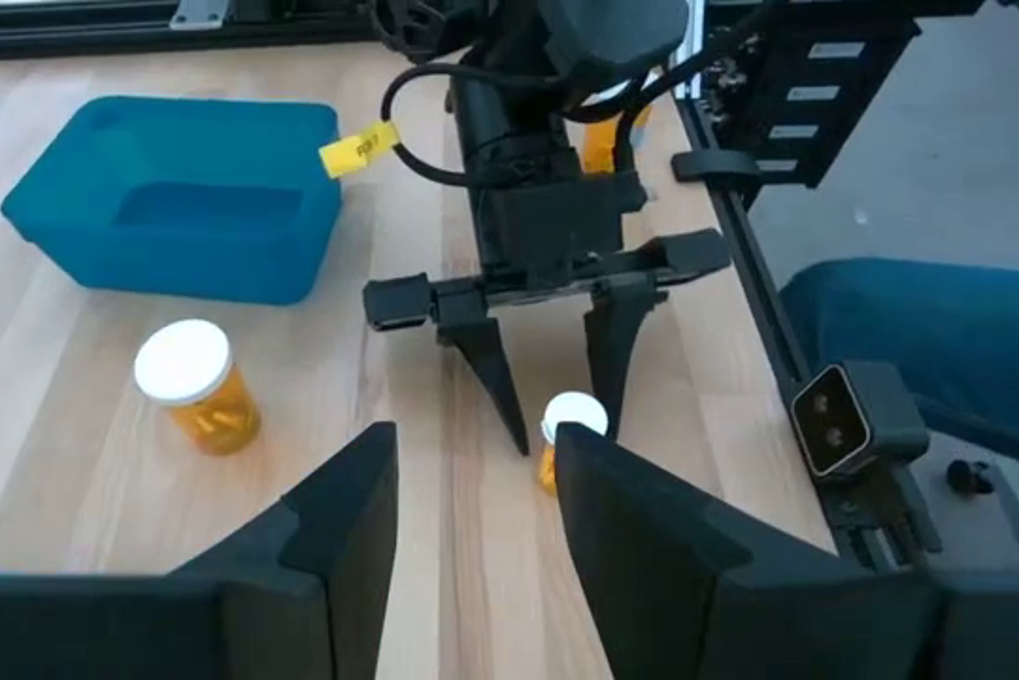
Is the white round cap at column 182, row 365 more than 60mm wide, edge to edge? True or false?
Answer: False
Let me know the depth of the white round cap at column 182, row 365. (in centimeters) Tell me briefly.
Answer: The distance from the camera to the white round cap at column 182, row 365 is 28.3cm.
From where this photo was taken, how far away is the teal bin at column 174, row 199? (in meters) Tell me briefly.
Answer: The estimated depth of the teal bin at column 174, row 199 from the camera is 0.451m.
